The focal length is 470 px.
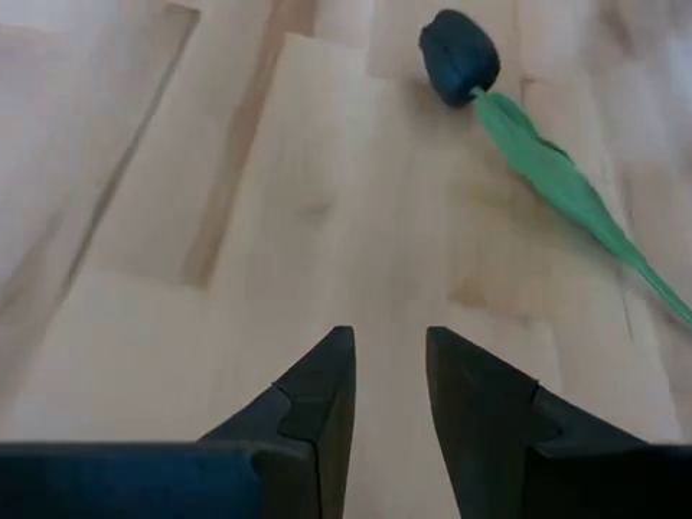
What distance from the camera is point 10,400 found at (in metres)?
0.132

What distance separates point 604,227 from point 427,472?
0.449 ft

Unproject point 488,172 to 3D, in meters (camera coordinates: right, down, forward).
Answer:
(0.067, -0.041, 0.219)

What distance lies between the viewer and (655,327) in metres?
0.190

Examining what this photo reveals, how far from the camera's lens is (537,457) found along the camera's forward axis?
0.056m

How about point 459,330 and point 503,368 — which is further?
point 459,330

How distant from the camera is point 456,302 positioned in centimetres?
17.9

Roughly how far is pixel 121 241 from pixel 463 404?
134 mm

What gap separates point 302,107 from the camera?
0.217 m

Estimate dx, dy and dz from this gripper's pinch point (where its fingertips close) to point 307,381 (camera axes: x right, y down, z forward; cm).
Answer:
(-1.7, 0.0, -3.3)

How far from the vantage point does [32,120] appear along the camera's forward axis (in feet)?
0.602

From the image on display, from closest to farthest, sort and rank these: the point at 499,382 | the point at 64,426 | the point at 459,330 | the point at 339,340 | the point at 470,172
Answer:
the point at 499,382
the point at 339,340
the point at 64,426
the point at 459,330
the point at 470,172

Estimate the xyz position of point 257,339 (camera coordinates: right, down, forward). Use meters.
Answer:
(-0.029, 0.027, 0.155)

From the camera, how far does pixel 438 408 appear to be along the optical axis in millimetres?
95

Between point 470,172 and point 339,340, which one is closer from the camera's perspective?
point 339,340

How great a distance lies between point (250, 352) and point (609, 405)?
5.14 inches

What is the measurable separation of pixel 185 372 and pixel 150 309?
2.5 centimetres

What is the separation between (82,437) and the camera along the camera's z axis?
13.1 cm

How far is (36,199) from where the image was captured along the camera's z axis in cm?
16.6

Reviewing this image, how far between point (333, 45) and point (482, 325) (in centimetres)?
16.5

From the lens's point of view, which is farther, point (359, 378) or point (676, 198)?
point (676, 198)

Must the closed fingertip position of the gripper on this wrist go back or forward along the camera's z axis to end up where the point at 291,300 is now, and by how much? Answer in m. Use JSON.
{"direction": "forward", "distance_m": 0.056}

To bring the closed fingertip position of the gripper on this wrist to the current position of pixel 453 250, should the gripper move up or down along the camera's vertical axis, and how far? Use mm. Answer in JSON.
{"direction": "up", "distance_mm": 24}

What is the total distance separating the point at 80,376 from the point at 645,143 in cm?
28.8

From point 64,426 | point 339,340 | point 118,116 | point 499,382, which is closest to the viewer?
point 499,382

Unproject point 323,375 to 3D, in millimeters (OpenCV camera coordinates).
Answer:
(-4, 19, 78)

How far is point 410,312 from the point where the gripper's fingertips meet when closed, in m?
0.064
